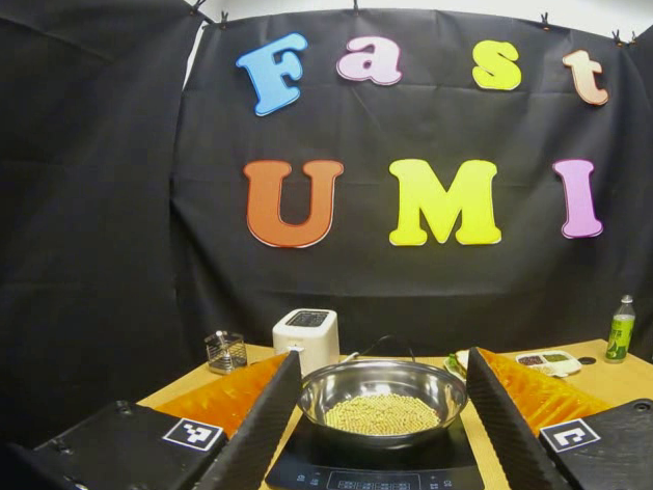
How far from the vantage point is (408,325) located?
36.15 inches

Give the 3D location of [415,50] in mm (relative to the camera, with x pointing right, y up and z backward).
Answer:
(270, 733, -896)

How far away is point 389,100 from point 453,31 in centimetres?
39.8

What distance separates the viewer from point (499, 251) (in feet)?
2.813

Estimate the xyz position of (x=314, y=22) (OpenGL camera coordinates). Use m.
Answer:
(-0.094, 0.924, -0.975)

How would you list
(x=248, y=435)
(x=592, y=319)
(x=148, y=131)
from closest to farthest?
(x=248, y=435) < (x=592, y=319) < (x=148, y=131)

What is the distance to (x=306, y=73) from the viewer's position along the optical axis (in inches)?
38.77

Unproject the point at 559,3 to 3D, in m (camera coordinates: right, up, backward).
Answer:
(0.937, 1.172, -0.776)

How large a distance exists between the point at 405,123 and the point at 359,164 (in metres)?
0.204

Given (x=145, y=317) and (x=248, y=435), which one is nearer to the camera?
(x=248, y=435)

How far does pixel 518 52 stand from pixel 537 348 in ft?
3.705

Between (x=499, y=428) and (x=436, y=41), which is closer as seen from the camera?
(x=499, y=428)

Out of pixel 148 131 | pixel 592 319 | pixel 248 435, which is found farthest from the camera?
pixel 148 131

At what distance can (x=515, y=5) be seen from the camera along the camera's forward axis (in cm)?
84.0

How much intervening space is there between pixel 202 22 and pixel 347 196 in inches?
45.57

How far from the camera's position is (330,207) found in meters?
0.962

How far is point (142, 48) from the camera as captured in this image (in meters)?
0.806

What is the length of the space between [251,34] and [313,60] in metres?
0.329

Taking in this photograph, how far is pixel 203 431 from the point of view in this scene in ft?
0.254

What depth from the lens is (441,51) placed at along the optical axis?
873mm

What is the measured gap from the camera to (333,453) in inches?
15.17

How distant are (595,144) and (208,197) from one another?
1.269 metres

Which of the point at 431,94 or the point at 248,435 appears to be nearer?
the point at 248,435
